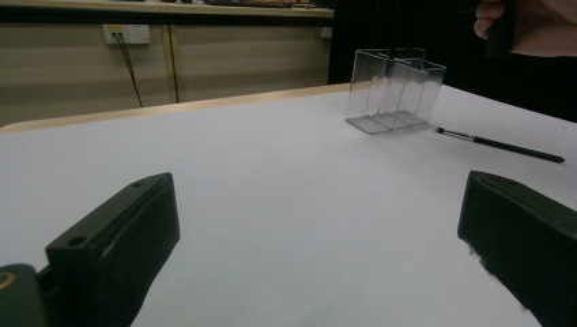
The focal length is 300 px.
Operator: Please verify whether the lens is less than 150 millimetres from the point at column 332, row 176.
Robot: no
Operator: Guess how far the point at column 127, row 30 is from the lens.
Robot: 1228 millimetres
Operator: If I'm looking through this camera, how far away is the point at column 95, row 120?
Robot: 433 millimetres
Operator: depth from camera for the point at column 460, row 119
Robot: 481 millimetres
Operator: Between the point at column 332, row 176 and the point at column 203, row 57, what's the distance?
Robot: 1375 millimetres
